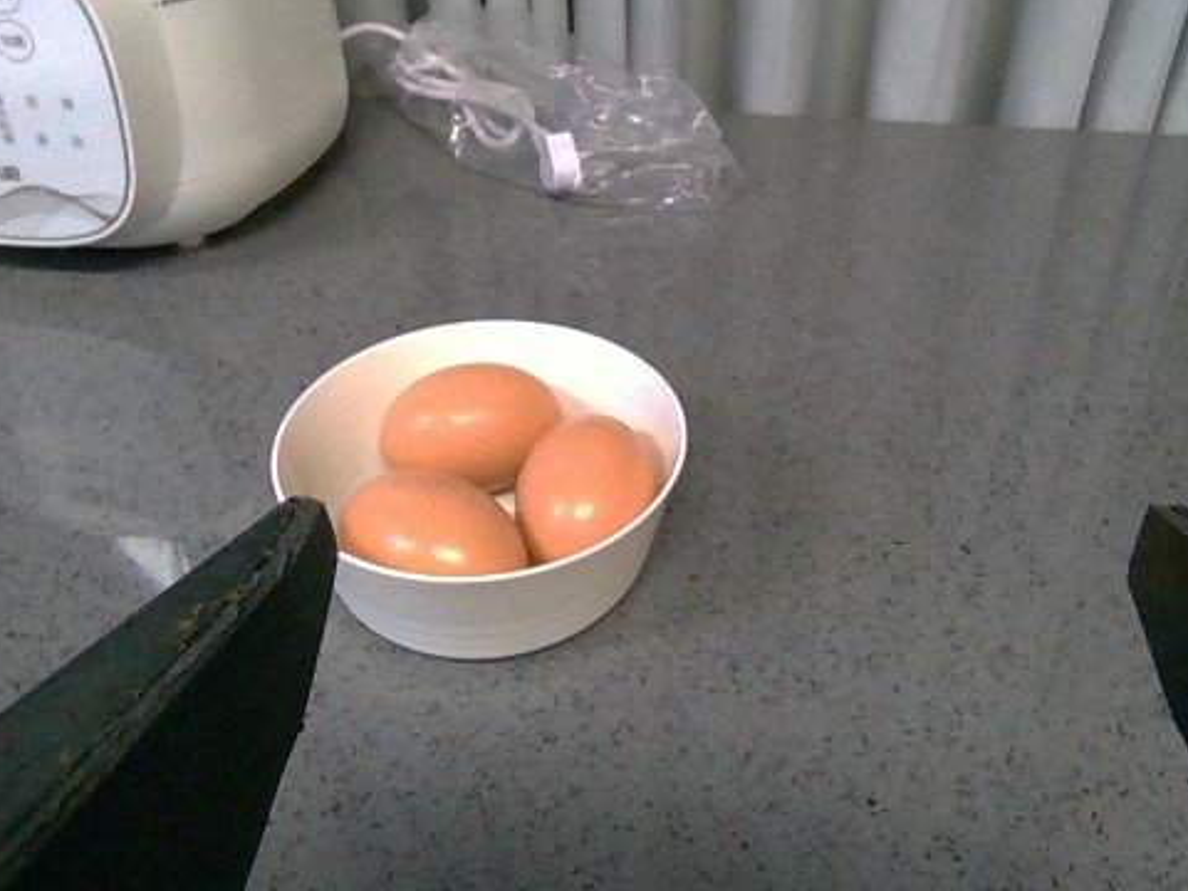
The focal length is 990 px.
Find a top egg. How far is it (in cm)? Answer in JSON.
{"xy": [471, 419], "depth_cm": 30.5}
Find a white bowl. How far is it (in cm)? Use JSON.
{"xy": [520, 612], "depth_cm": 25.2}
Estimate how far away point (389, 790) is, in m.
0.24
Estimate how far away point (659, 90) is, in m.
0.56
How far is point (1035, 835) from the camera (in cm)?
23.2
